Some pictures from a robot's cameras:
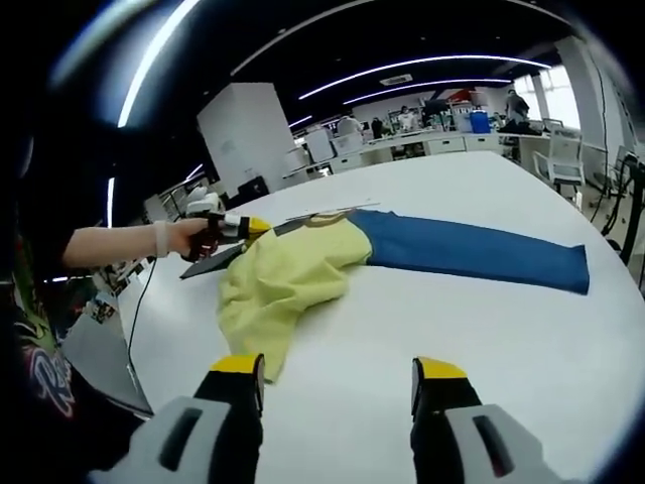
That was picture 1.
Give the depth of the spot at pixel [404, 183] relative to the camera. 56.2 cm.
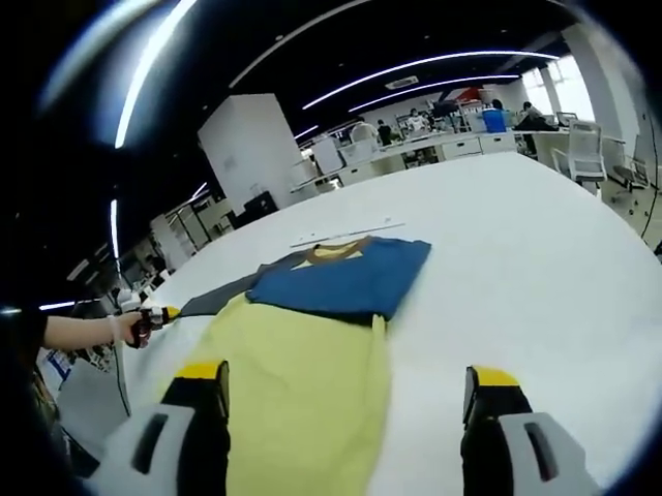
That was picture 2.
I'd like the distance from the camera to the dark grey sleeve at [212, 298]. 47.2 cm.
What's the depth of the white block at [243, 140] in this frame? 234.4 cm.
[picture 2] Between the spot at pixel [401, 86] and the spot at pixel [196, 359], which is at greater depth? The spot at pixel [401, 86].
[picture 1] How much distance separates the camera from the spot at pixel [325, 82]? 353.9 cm.
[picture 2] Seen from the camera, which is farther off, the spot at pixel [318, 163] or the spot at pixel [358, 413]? The spot at pixel [318, 163].
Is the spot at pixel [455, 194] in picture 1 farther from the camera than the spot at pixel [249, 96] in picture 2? No.
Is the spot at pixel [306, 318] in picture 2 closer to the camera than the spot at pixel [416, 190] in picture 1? Yes.
